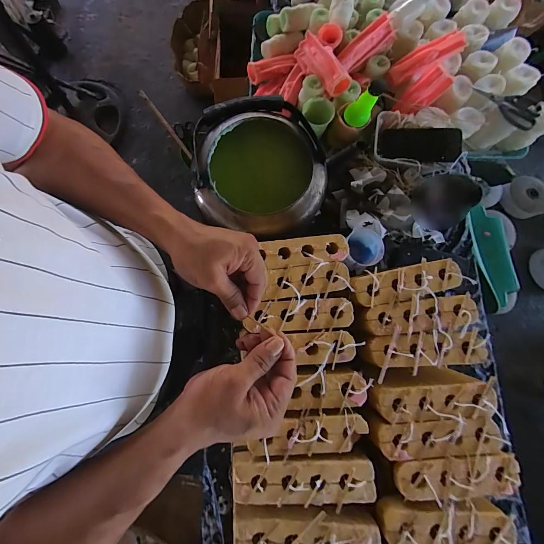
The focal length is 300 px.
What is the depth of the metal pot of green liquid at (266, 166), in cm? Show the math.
Endpoints: (257, 96), (257, 236)
True span ~ 27.0 cm
Span in pixels = 236 - 96 = 140 px
Distance = focal length * true span / span in pixels = 300 * 27.0 / 140 = 57.9 cm
